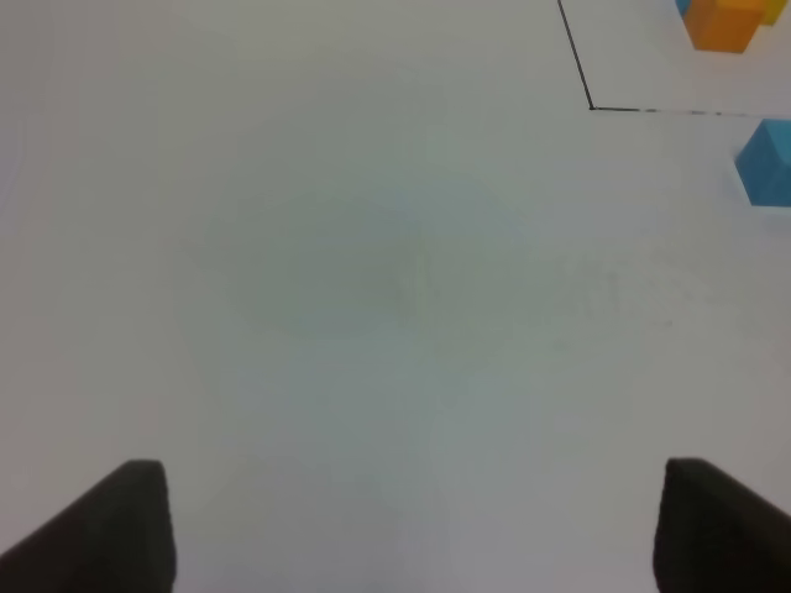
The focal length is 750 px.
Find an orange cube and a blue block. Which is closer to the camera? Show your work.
Orange cube: pixel (721, 25), depth ~ 55.1 cm
Blue block: pixel (764, 159), depth ~ 47.1 cm
Comparison: 47.1 < 55.1
Closer to the camera: blue block
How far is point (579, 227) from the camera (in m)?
0.457
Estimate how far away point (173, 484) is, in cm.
34.4
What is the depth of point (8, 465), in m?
0.340
